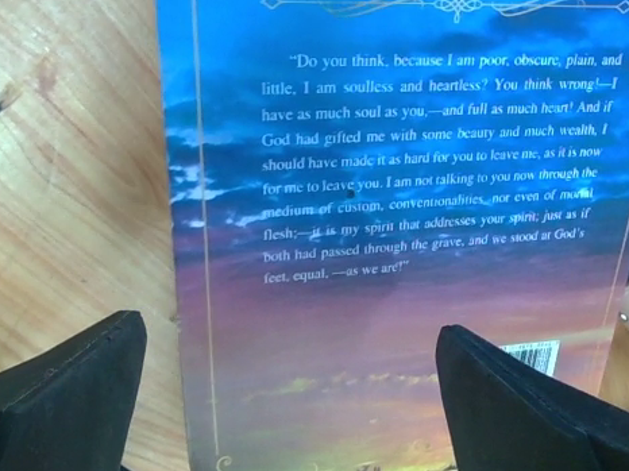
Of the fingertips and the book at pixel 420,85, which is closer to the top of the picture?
The book at pixel 420,85.
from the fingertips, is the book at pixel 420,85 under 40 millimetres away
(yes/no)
No.
